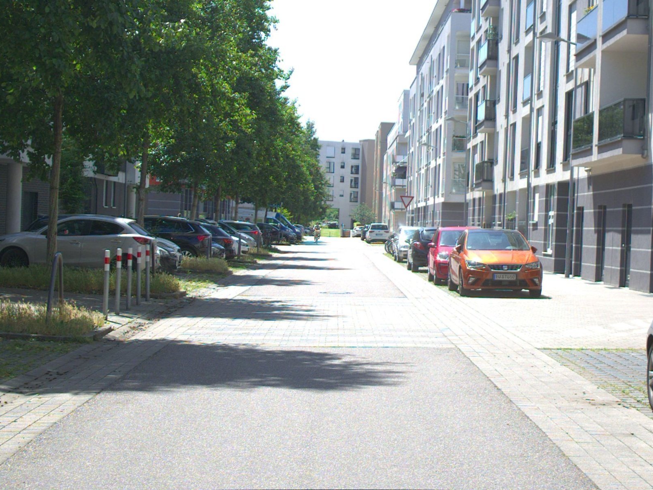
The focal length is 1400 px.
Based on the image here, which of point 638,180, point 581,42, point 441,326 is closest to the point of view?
point 441,326

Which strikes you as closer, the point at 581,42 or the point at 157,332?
the point at 157,332

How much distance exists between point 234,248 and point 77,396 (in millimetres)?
32956

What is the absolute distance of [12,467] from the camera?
8.63m

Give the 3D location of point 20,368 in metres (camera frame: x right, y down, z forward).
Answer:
(-3.07, 1.23, 14.04)

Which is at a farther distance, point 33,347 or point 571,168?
point 571,168

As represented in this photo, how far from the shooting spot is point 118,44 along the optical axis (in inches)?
728

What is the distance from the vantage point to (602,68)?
136 ft

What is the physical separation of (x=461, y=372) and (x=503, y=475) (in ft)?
19.2

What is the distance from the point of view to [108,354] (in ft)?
53.4

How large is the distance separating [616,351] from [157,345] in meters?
5.62

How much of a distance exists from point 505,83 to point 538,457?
6057 cm

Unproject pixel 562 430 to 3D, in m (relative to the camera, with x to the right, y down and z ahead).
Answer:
(1.74, 1.36, 10.32)

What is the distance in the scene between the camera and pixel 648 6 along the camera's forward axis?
36322mm

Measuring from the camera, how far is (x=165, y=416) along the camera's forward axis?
10837 millimetres

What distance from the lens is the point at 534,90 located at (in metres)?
56.6

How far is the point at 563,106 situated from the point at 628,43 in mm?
14142

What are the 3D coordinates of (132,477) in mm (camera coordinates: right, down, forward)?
(-1143, 1366, 8260)

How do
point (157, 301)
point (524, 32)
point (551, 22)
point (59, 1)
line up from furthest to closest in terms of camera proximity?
point (524, 32) > point (551, 22) > point (157, 301) > point (59, 1)

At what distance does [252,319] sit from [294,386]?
8918 millimetres

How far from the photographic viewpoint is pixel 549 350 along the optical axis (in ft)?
56.5

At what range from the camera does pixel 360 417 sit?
1089cm

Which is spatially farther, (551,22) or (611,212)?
(551,22)
